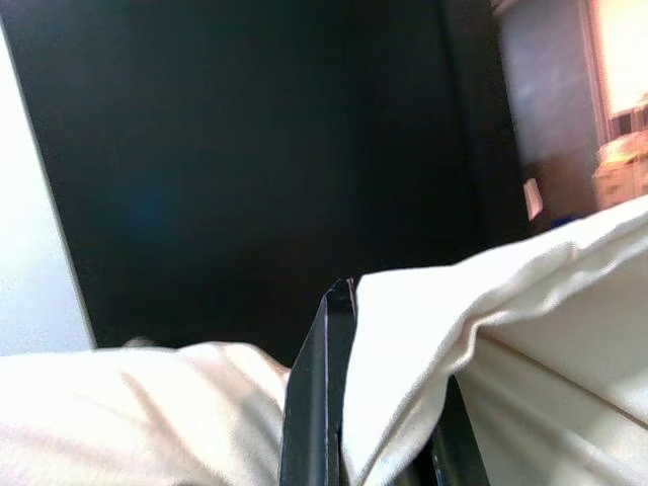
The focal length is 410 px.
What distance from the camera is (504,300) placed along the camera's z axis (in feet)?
0.22

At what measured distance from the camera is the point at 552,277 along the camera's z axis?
0.234ft

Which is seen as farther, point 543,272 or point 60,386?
point 60,386

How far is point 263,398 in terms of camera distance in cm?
10.3

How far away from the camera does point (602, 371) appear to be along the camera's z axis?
3.38 inches

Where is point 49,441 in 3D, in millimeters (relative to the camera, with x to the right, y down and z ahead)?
(-59, 44, 86)

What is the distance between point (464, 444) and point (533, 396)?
0.115ft

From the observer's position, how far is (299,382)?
73 millimetres

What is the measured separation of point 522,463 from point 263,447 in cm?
5.6

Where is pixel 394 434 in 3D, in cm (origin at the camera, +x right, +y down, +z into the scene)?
(1.0, 2.9, 6.0)

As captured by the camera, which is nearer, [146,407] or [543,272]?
[543,272]

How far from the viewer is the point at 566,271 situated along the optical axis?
71mm

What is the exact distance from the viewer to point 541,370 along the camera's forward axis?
89mm

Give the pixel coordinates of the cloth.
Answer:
(486,334)

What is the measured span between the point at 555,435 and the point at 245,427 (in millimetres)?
67

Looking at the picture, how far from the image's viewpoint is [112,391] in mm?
100

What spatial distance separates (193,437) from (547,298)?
7.7cm
